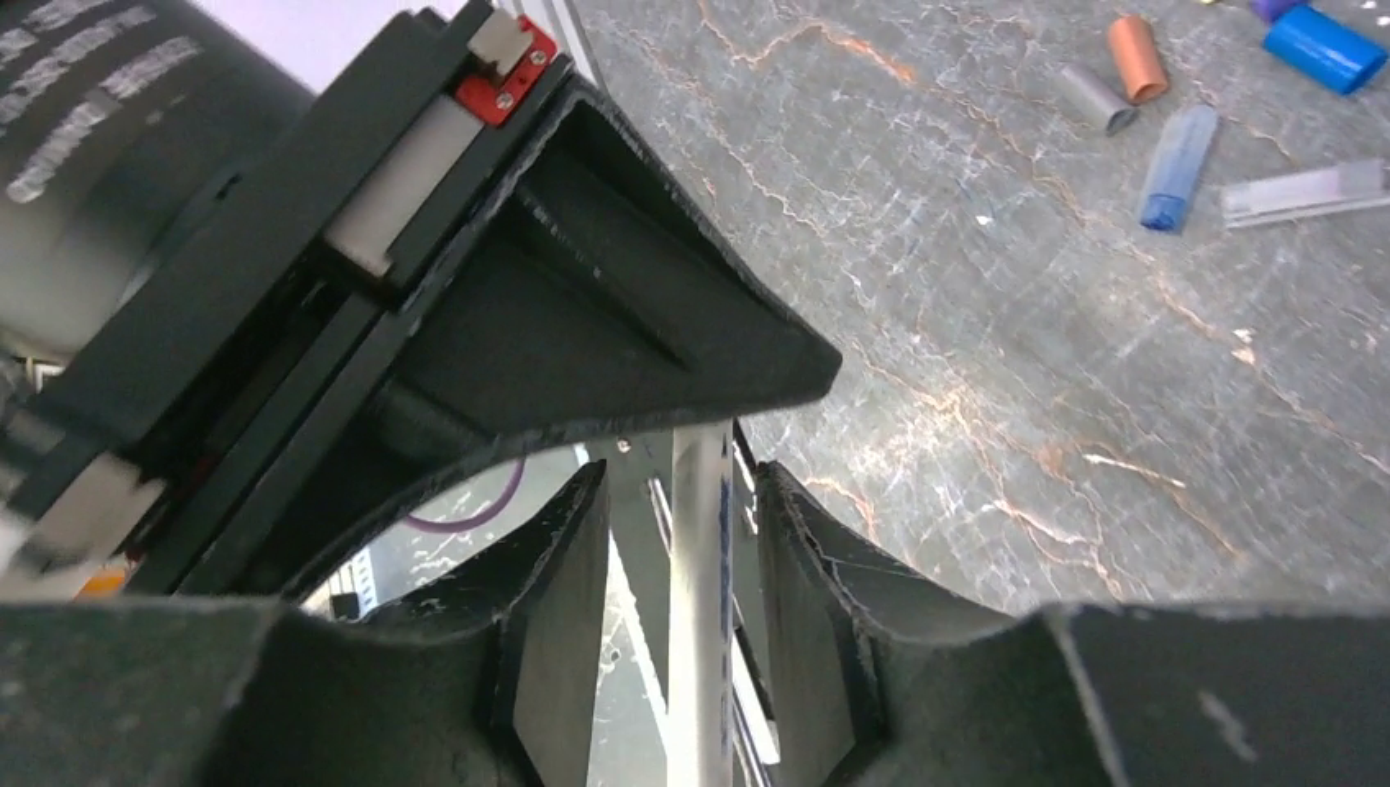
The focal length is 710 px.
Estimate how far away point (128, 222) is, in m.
0.089
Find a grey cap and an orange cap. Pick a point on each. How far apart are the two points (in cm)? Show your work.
Grey cap: pixel (1097, 102), depth ~ 26.9 cm
Orange cap: pixel (1131, 33), depth ~ 26.5 cm
Offset in the image plane ~ 2.7 cm
Depth offset = 26.9 - 26.5 = 0.4 cm
Distance = sqrt(offset in the image plane**2 + depth offset**2) = sqrt(2.7**2 + 0.4**2) = 2.7 cm
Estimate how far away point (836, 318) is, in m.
0.355
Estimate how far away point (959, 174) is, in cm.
31.6
